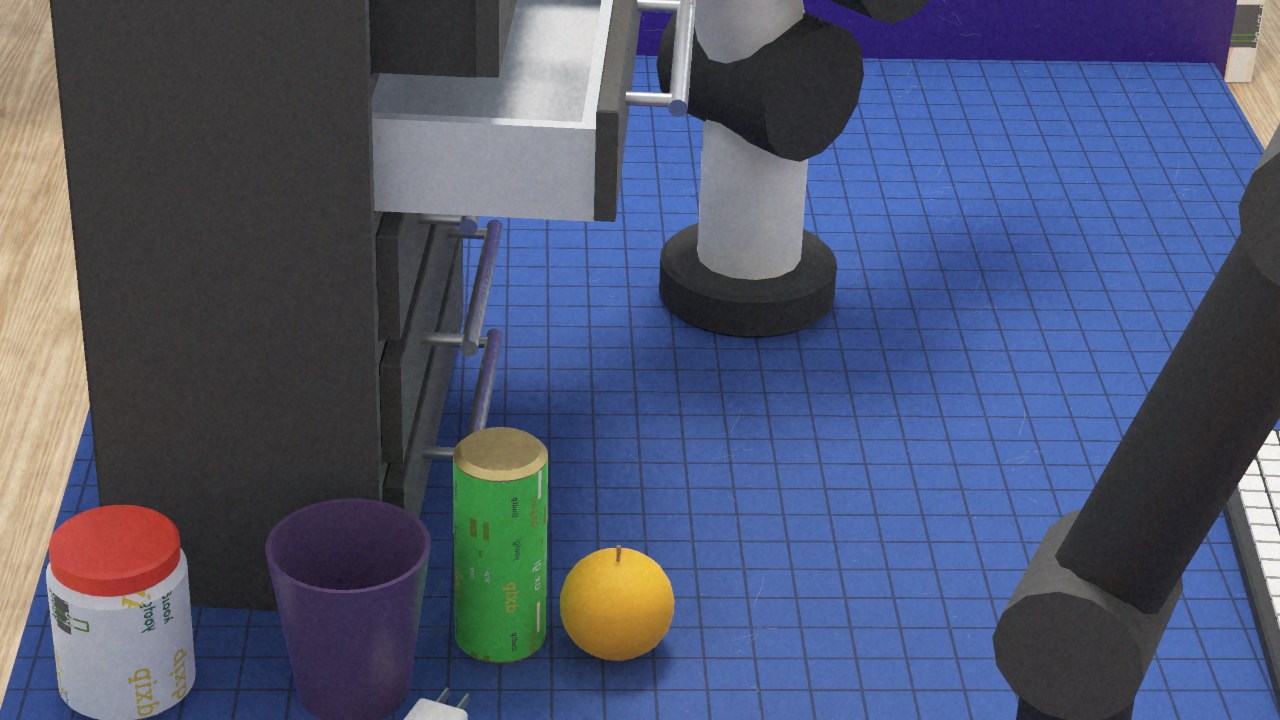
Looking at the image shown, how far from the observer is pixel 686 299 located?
1755 millimetres

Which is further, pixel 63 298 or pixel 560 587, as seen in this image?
pixel 63 298

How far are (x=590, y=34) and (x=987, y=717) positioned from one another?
0.495 m

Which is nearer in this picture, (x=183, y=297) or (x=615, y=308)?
(x=183, y=297)

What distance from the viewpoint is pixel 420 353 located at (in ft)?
4.868

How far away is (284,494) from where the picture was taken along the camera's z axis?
141.6 cm

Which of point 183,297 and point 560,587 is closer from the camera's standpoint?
point 183,297

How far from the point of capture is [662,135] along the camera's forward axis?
2.037 metres

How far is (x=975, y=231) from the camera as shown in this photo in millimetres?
1906

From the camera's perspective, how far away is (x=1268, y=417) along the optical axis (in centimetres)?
107.7

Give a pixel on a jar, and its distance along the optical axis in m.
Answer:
[120, 613], 1.322 m

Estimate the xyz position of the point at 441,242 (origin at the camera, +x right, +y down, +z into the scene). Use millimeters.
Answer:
(-127, -75, 1569)

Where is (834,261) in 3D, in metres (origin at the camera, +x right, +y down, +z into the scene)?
(0.142, -0.072, 1.788)

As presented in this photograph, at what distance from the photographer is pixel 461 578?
139.9 centimetres

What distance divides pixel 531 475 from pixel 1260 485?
1.668 feet

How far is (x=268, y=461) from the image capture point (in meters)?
1.405

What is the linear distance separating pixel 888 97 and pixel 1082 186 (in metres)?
0.216

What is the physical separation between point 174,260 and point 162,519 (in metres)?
0.144
